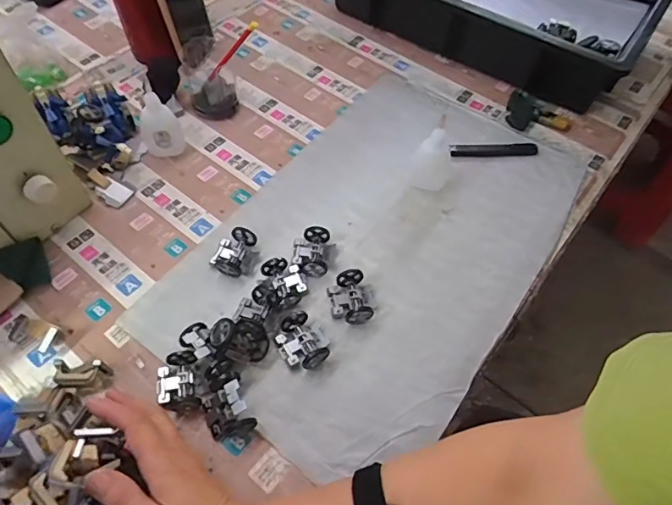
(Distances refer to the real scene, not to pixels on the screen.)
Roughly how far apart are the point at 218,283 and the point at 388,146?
0.277 metres

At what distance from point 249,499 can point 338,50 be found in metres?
0.600

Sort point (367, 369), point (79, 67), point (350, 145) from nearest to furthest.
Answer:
point (367, 369), point (350, 145), point (79, 67)

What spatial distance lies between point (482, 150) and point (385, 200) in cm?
14.4

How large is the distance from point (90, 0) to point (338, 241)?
589 mm

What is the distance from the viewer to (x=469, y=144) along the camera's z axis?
1.955 feet

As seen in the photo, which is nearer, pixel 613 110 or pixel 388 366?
pixel 388 366

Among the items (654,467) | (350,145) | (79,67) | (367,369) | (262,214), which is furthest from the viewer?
(79,67)

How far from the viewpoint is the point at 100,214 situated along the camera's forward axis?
1.726 ft

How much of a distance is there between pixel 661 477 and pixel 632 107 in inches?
22.59

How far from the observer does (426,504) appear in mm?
303

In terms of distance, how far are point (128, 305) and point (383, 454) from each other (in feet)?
0.915

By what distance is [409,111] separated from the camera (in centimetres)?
63.4

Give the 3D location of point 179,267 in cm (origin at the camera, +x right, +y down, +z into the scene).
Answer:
(-16.3, 1.5, 49.5)

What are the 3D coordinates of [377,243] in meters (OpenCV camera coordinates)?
(0.045, -0.010, 0.519)

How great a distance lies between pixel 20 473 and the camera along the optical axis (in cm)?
31.6

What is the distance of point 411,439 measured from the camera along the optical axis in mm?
403

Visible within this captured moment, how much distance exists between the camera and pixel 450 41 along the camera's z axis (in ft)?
2.188

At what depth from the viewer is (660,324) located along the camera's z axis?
124.0 centimetres

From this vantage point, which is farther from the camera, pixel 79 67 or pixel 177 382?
pixel 79 67

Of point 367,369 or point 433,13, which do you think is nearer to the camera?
point 367,369

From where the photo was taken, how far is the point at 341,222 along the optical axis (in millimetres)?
533

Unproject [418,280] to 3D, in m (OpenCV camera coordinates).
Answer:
(0.086, 0.029, 0.496)
